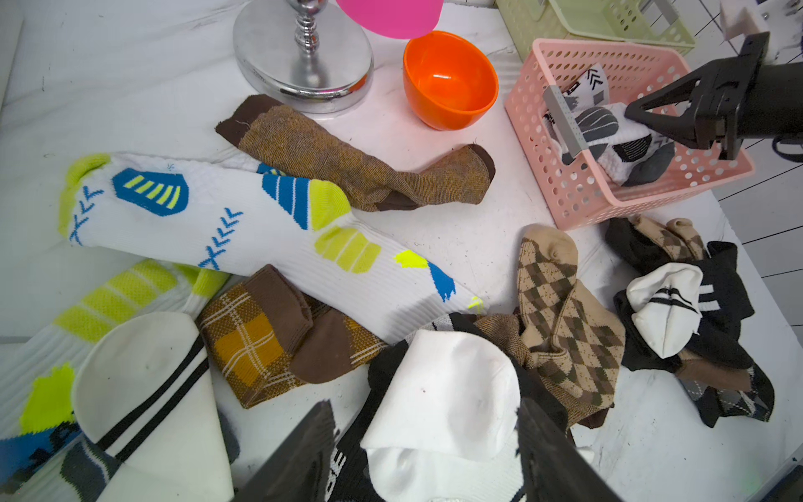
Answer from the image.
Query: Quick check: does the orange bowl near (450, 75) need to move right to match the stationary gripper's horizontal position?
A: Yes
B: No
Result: B
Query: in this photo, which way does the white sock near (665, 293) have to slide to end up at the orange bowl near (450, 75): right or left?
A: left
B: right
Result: A
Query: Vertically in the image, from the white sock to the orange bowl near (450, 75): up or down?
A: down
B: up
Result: B
